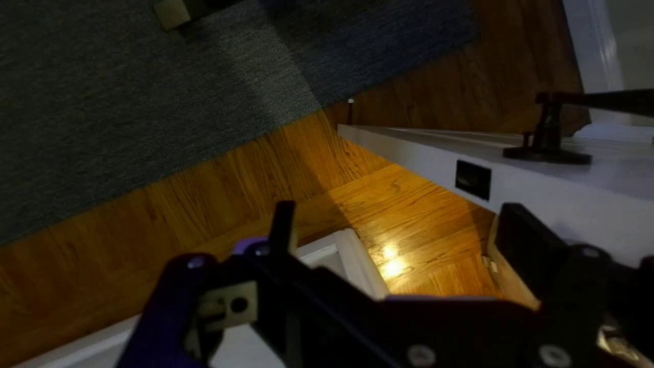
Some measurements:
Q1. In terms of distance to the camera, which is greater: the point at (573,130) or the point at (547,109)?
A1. point at (573,130)

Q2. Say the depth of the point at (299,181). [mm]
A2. 1229

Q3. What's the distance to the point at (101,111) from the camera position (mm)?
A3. 1110

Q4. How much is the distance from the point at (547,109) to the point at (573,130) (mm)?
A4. 1177

